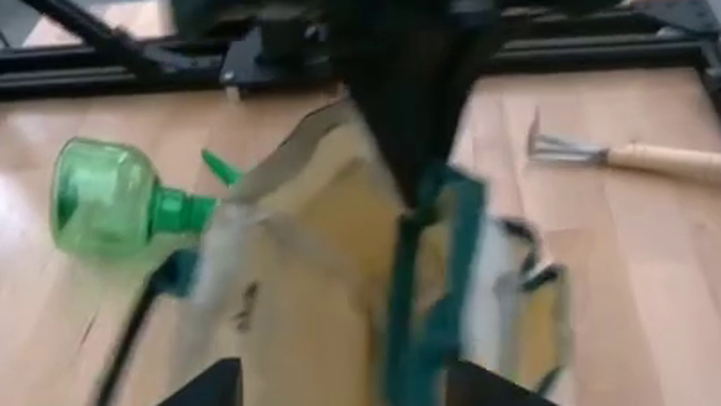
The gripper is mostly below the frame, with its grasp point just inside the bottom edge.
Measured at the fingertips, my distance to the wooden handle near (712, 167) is 45 cm.
